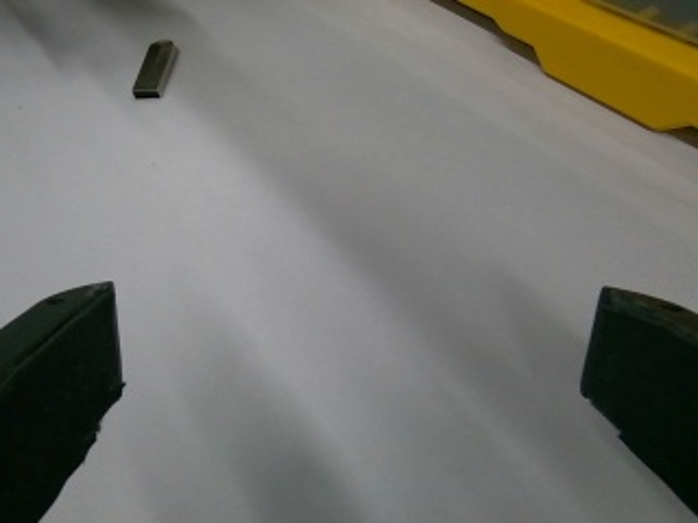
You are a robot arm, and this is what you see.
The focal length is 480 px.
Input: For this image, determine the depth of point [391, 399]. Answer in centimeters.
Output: Close to 13 centimeters.
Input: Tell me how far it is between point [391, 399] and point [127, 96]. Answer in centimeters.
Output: Straight line: 17 centimeters.
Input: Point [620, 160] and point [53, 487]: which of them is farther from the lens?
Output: Point [620, 160].
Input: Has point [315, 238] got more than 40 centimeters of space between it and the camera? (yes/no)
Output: no
